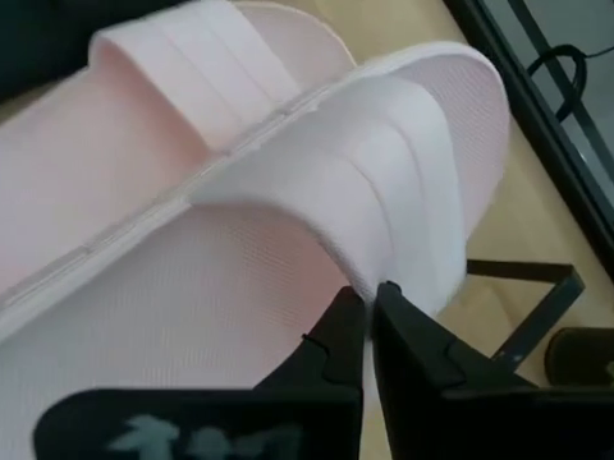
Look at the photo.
[request] Tell me the distance from the viewpoint to the spot at (390, 251). Give it in inches. Round it. Answer in JSON.
[reply] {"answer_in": 5}
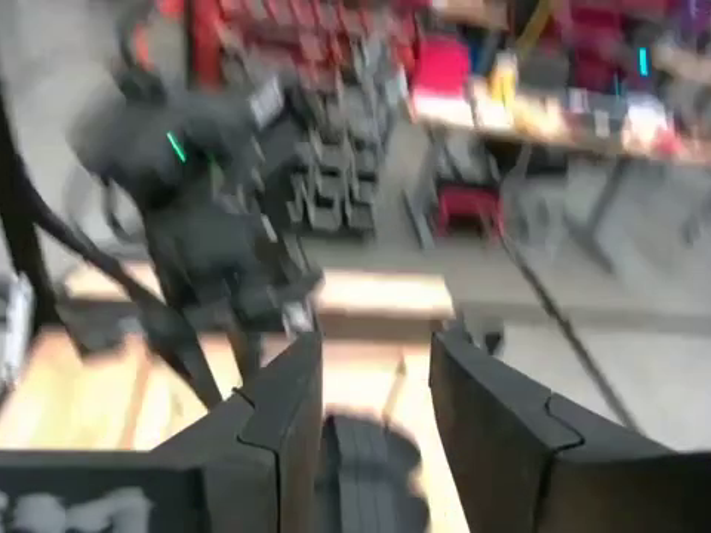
[request] Tell me the distance from the viewpoint to the spot at (612, 338). Give it in inches. Round it. Answer in JSON.
[reply] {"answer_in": 98}
